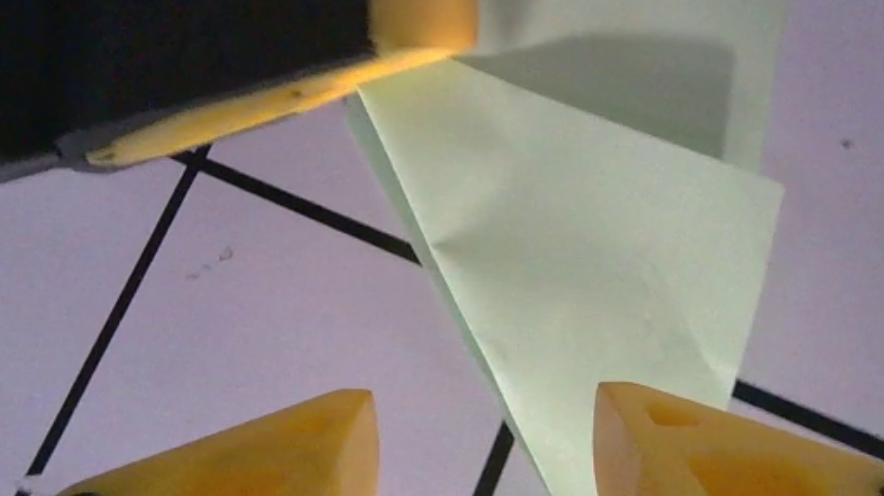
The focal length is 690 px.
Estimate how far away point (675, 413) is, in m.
0.079
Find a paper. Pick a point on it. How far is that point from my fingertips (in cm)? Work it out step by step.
Where the fingertips would meet: at (481, 423), depth ≈ 9.3 cm
Paper: at (595, 251), depth ≈ 14.7 cm
Ahead = object depth − fingertip depth = 14.7 − 9.3 = 5.4 cm
Right of the fingertips ≈ 2.6 cm
Down from the fingertips ≈ -1.7 cm
Straight-line distance = √(ahead² + right² + down²) = √(5.4² + 2.6² + (-1.7)²) = 6.2 cm
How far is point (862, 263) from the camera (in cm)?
13.8
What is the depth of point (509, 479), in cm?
14.0
